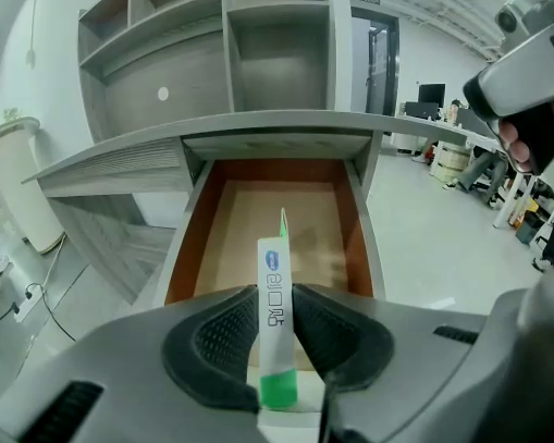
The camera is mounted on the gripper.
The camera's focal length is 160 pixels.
What's the straight distance from point (x=358, y=193) over to point (x=241, y=120) in cm?
13.3

Tell me whether point (x=394, y=93) is closer to the camera than point (x=251, y=72).
No

Say which is nearer to the lens: point (x=130, y=254) or point (x=358, y=193).
point (x=358, y=193)

Guess how far point (x=152, y=76) is from the lens. Report lengths in cm.
34.9

How far are point (x=394, y=93) and point (x=402, y=138) from each other in cm?
98.4

